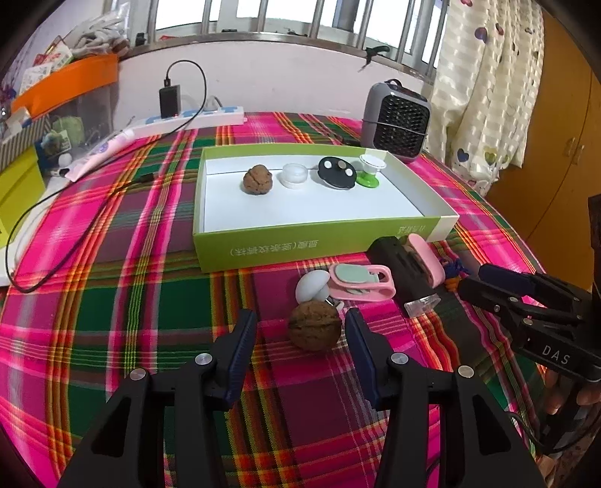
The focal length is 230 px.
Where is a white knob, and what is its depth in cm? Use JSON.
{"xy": [311, 287], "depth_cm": 13.2}
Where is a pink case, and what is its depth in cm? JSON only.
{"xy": [426, 259], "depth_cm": 16.2}
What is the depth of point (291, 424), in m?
0.10
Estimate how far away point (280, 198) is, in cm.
22.2
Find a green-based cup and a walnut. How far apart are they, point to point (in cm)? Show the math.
Green-based cup: at (370, 169), depth ≈ 25.3 cm
Walnut: at (257, 179), depth ≈ 20.3 cm
Difference in the image plane ≈ 12.7 cm
Depth difference = 25.3 - 20.3 = 5.0 cm
Straight-line distance = √(difference in the image plane² + depth difference²) = √(12.7² + 5.0²) = 13.6 cm
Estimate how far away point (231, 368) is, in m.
0.07
